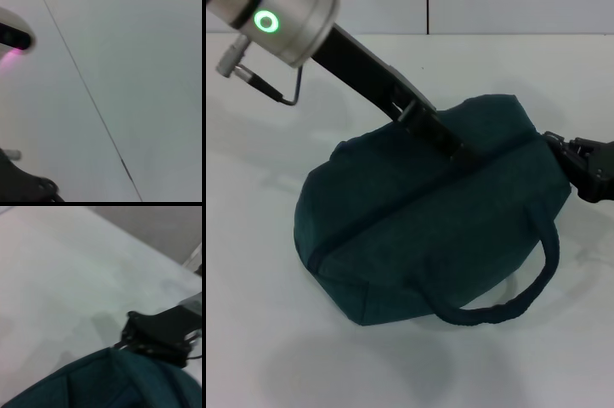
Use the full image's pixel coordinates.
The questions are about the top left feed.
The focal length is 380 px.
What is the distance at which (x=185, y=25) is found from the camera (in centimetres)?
50.9

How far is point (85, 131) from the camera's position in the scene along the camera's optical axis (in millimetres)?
785

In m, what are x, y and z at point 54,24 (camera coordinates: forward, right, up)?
(0.745, -0.087, 0.146)

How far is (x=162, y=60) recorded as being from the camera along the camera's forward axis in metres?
0.560

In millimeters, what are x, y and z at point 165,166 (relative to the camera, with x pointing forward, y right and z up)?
(628, 106, -108)

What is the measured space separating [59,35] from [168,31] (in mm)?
274

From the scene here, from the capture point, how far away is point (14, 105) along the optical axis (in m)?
0.993

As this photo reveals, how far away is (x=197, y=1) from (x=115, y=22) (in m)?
0.165

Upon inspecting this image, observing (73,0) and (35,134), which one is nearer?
(73,0)

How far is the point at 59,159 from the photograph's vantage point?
90.5 centimetres

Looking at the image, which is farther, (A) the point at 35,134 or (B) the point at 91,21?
(A) the point at 35,134

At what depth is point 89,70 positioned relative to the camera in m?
0.709

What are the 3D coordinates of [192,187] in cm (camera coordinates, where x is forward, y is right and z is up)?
(59.2, 14.3, -13.5)

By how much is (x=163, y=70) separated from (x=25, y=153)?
58.9 centimetres

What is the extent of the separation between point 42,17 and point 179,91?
0.349 metres

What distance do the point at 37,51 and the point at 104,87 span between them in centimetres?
21.1

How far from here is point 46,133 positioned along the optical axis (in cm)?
91.6

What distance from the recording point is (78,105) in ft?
2.536

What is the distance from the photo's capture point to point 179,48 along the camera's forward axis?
1.729ft

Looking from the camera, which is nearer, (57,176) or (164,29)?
(164,29)

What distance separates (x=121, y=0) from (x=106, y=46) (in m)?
0.089
